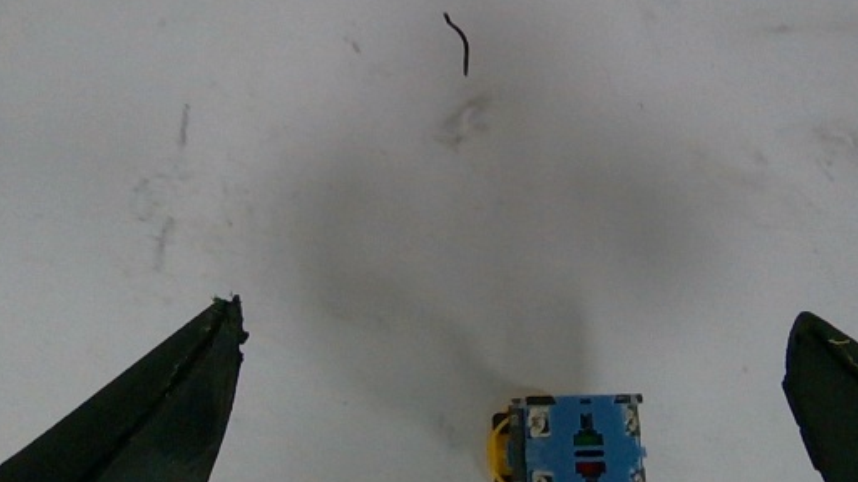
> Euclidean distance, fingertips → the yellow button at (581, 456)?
9.1 cm
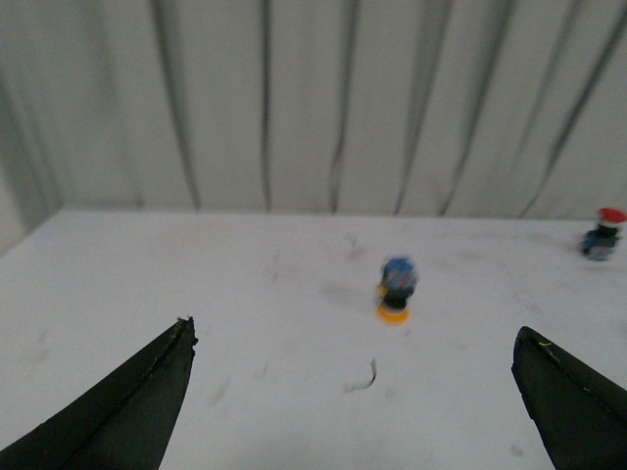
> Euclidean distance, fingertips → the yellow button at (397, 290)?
34.8 cm
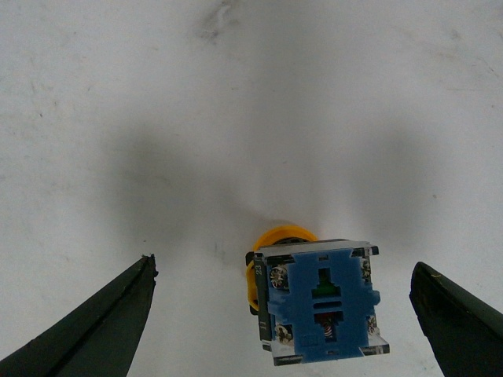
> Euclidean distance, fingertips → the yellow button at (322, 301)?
2.1 cm
